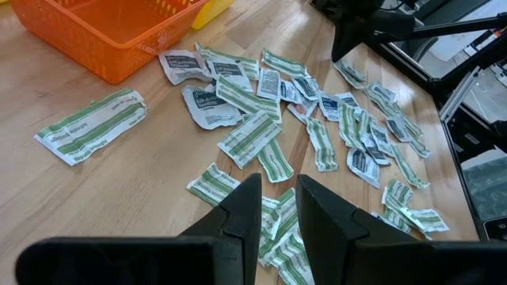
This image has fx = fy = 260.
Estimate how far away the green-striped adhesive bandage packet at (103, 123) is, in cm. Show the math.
Actual size: about 8.2 cm
Edge pixels: (51, 151), (144, 102)
Apparent size = sqrt((144 - 51)^2 + (151 - 102)^2) = 105 px
Depth = focal length * actual size / apparent size = 260 * 8.2 / 105 = 20.3 cm
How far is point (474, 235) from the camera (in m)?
0.39
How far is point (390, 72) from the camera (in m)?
0.65
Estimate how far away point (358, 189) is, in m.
0.32
